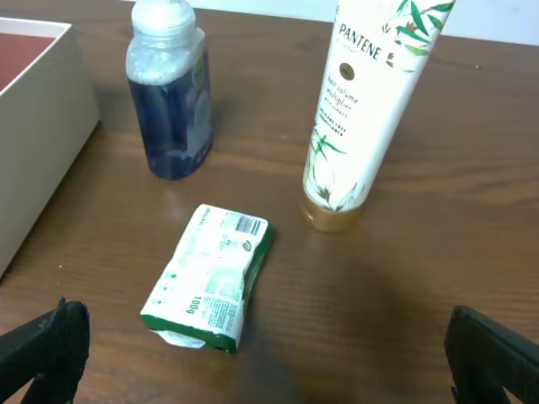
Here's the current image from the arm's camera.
Please report the left/right offset of the green-white packet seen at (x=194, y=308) from the gripper. In centimeters, please. Digits only. Count left as positive. -> +3.8
Find the offset of the white Pantene tube from the fingertip point, expressed in the gripper frame. In centimeters, please. Digits only. Positive means left and down and forward. -> [-5.5, -7.3, +11.1]
With 10 cm more along my pointing direction, would I still be short of the green-white packet? (yes/no) -> No.
